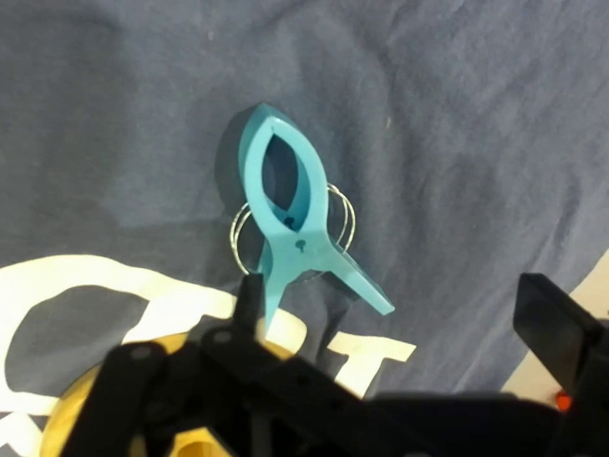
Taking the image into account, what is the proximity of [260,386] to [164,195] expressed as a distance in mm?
130

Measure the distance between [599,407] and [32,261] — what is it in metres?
0.209

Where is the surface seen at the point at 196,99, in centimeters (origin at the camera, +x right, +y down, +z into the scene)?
(-4.3, -5.1, 18.4)

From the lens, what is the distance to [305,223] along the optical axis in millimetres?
206

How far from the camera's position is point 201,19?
0.171 meters

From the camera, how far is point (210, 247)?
0.220m

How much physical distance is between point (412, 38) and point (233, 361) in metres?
0.152

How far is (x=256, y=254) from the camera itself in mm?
228

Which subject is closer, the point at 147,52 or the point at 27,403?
the point at 147,52

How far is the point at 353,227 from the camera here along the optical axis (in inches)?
9.24

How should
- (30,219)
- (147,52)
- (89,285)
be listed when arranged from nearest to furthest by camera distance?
(147,52), (30,219), (89,285)

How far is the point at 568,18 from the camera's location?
20.5 cm

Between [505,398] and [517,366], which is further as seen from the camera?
[517,366]

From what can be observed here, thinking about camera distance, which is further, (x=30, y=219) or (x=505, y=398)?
(x=30, y=219)

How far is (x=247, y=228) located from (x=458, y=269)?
129 mm

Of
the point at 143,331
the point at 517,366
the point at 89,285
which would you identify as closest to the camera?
the point at 89,285

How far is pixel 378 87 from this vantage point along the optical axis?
200mm

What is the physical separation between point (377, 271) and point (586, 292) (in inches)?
6.32

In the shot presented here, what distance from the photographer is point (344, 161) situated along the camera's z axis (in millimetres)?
215

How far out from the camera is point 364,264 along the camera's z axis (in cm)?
25.1

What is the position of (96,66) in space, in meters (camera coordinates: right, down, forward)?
(-0.077, -0.060, 0.170)

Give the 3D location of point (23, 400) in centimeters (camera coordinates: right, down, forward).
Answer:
(-14.6, 8.9, 23.9)
